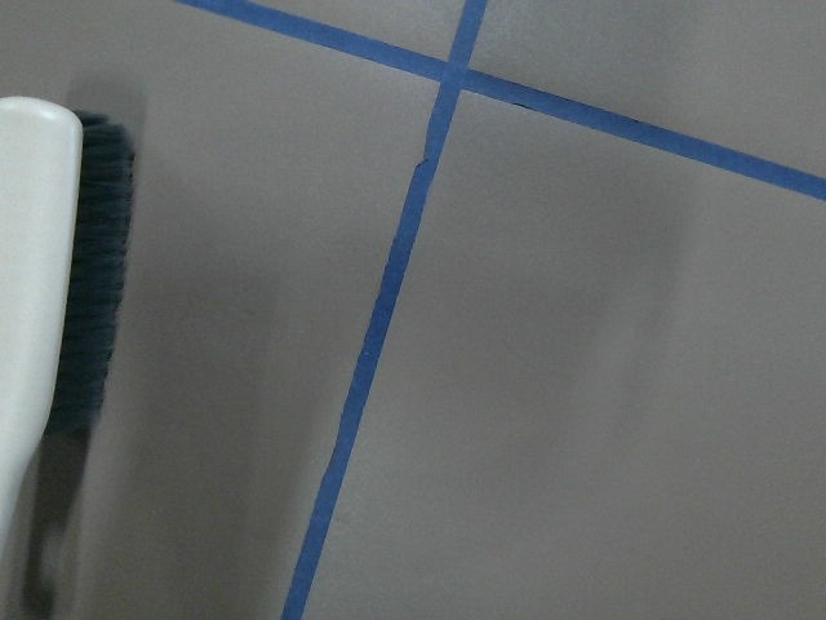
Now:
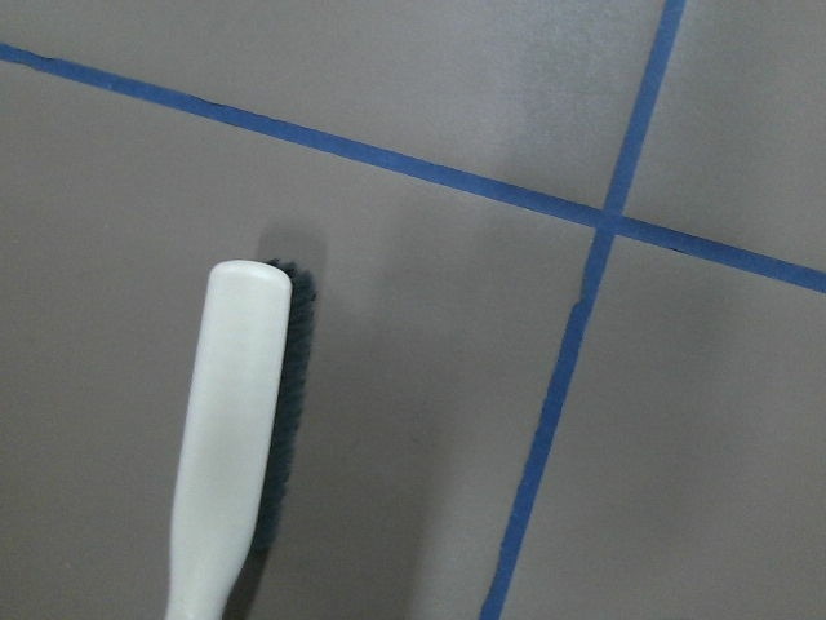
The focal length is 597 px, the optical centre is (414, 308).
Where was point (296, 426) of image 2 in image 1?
[117, 300]
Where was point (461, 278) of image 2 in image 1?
[296, 135]
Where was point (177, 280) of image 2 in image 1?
out of view
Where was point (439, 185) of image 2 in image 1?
[271, 30]
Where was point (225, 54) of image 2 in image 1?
out of view
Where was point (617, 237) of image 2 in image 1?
[462, 91]
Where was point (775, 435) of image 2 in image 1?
[616, 299]
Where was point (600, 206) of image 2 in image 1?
[445, 57]
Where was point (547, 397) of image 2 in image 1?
[389, 263]
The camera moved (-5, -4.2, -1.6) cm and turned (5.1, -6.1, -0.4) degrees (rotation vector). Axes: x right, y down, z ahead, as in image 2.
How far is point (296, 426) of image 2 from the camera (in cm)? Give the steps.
Same point in image 1: (117, 300)
Lens distortion: small
Without the rotation = (117, 300) rotated by (-5.1, 6.1, 0.4) degrees = (192, 351)
Shift in x = 192 - 296 = -104 px
Pixels from centre = 192 - 414 = -222 px
Depth = (focal length * move right - pixels from centre * move ahead) / shift = (597 * (-5) - (-222) * (-1.6)) / (-104) = (-2985 - 355.2) / (-104) = -3340.2 / (-104) = 32.1 cm
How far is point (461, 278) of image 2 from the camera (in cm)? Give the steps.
Same point in image 1: (296, 135)
Lens distortion: small
Without the rotation = (296, 135) rotated by (-5.1, 6.1, 0.4) degrees = (364, 193)
Shift in x = 364 - 461 = -97 px
Pixels from centre = 364 - 414 = -50 px
Depth = (focal length * move right - pixels from centre * move ahead) / shift = (597 * (-5) - (-50) * (-1.6)) / (-97) = (-2985 - 80) / (-97) = -3065 / (-97) = 31.6 cm
